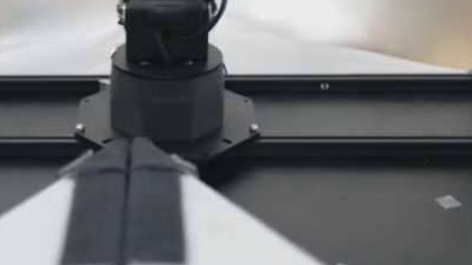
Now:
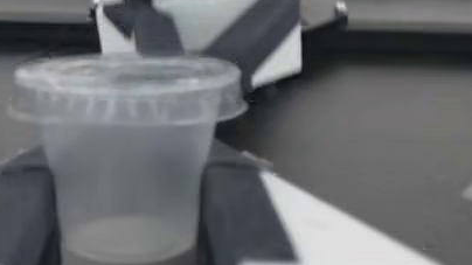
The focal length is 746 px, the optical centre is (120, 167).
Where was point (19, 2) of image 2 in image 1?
[17, 120]
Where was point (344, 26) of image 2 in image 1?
[258, 140]
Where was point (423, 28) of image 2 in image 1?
[313, 140]
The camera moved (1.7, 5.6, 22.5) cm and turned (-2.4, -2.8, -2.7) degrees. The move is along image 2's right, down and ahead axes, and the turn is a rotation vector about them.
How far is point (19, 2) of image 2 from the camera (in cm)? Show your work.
In image 1: (17, 120)
Lens distortion: small
Without the rotation = (17, 120) rotated by (2.4, 2.8, 2.7) degrees = (57, 85)
Shift in y = 85 - 2 = 83 px
Pixels from centre = 85 - 167 = -82 px
Depth = (focal length × move down - pixels from centre × move ahead) / shift = (746 × 5.6 - (-82) × 22.5) / 83 = (4177.6 - (-1845)) / 83 = 6022.6 / 83 = 72.6 cm
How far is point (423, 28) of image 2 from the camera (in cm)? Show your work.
In image 1: (313, 140)
Lens distortion: small
Without the rotation = (313, 140) rotated by (2.4, 2.8, 2.7) degrees = (355, 118)
Shift in y = 118 - 28 = 90 px
Pixels from centre = 118 - 167 = -49 px
Depth = (focal length × move down - pixels from centre × move ahead) / shift = (746 × 5.6 - (-49) × 22.5) / 90 = (4177.6 - (-1102.5)) / 90 = 5280.1 / 90 = 58.7 cm
